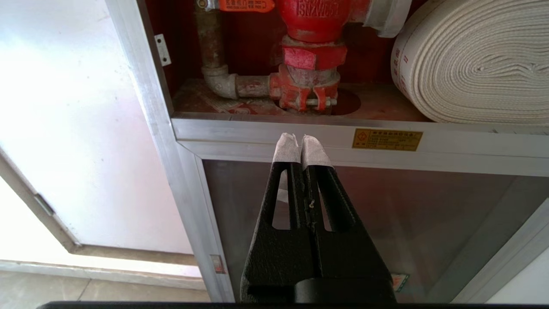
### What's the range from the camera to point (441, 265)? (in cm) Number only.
59.5

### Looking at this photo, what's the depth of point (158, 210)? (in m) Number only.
0.925

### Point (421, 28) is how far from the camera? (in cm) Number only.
36.1

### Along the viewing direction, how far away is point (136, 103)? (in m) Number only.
0.667

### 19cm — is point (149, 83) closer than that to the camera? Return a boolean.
false

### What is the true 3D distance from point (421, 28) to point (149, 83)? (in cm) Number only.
36.5

